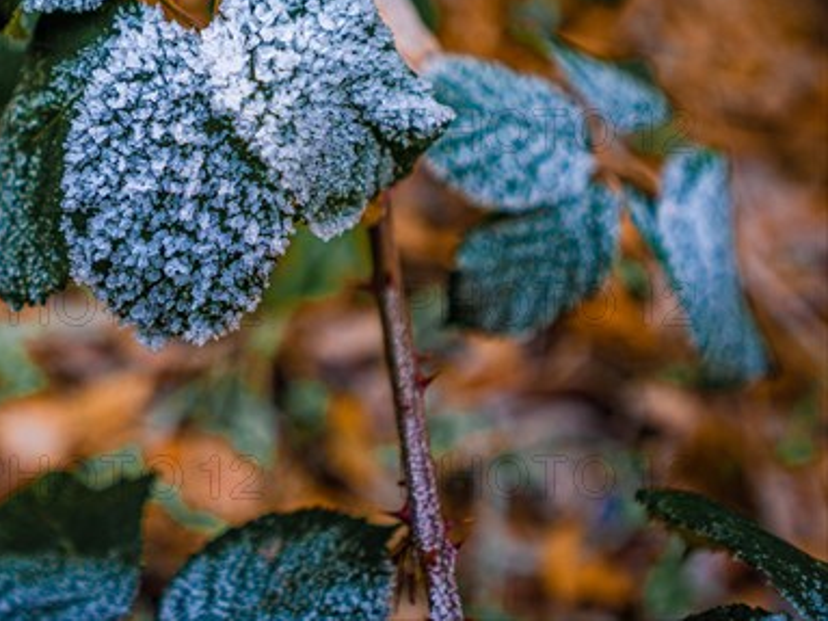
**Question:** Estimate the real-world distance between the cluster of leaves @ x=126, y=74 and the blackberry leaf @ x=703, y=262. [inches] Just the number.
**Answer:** 5.2

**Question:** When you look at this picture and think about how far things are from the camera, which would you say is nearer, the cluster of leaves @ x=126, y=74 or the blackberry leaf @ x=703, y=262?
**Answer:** cluster of leaves

